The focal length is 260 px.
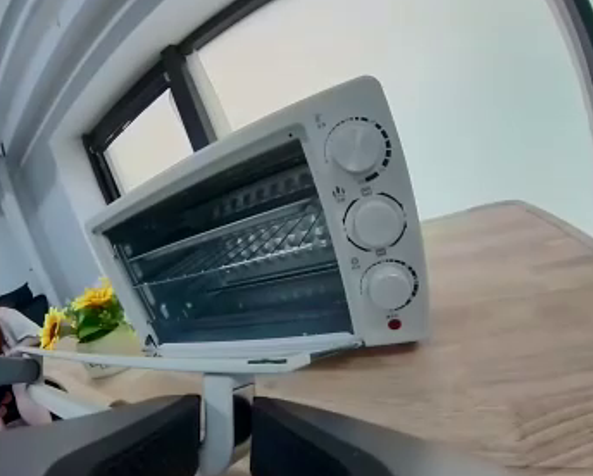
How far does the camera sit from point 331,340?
0.287 meters

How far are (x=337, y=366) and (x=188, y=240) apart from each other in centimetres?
24.1

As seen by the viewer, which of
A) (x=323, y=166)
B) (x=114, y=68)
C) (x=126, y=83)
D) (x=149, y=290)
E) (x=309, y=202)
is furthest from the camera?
(x=126, y=83)

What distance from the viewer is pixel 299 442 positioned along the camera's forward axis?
0.228 feet

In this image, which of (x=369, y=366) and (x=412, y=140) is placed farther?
(x=412, y=140)

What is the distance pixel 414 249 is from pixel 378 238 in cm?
3.9

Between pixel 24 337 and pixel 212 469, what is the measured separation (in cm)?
158.3

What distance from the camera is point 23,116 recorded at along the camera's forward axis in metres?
1.006

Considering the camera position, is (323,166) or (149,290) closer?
(323,166)

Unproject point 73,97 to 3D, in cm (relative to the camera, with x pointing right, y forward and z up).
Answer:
(-111.4, 97.7, 80.0)

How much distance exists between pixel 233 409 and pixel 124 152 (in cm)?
175.4

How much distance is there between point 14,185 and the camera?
4.214 feet

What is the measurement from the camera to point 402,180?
22.0cm

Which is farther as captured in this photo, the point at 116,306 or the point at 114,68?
the point at 114,68

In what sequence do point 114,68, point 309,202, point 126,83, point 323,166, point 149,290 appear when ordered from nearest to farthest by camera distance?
point 323,166 < point 309,202 < point 149,290 < point 114,68 < point 126,83

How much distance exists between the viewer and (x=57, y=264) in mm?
1520

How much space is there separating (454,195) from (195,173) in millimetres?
1026

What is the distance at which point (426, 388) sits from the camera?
0.725 feet

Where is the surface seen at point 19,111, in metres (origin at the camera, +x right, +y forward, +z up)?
(-1.570, 0.935, 0.846)

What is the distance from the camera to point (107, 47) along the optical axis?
2.745ft

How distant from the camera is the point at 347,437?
0.069 metres

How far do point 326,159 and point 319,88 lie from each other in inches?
37.43

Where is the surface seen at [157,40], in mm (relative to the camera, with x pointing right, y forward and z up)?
(-564, 930, 923)
